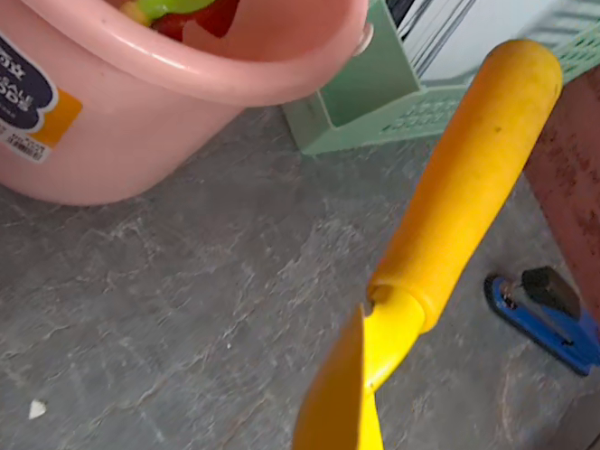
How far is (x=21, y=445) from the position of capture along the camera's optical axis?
307mm

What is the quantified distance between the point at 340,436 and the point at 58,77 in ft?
0.69

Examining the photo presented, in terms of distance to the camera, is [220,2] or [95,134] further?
[220,2]

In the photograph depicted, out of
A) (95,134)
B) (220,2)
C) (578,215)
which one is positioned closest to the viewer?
(95,134)

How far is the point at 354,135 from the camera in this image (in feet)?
1.72

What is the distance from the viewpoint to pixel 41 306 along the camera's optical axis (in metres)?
0.34

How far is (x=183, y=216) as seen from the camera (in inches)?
16.49

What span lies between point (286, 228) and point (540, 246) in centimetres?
36.1

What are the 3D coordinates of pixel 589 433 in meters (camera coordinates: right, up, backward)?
(0.294, -0.200, -0.623)

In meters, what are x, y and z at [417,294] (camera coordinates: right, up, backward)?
(0.026, -0.015, -0.136)

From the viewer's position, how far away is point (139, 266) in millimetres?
385

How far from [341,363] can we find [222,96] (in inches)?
6.17

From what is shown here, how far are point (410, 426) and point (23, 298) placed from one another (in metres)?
0.30

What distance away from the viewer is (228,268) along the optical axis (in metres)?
0.42

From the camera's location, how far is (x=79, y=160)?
0.30 metres

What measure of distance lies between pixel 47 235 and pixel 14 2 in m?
0.16

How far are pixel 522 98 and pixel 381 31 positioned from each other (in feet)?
1.16

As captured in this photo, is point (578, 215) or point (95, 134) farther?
point (578, 215)

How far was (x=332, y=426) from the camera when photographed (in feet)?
0.28

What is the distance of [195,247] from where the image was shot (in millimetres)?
416

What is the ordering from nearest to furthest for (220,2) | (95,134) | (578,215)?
(95,134) < (220,2) < (578,215)

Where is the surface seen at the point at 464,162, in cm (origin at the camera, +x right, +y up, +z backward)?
(4.2, 1.5, -16.1)
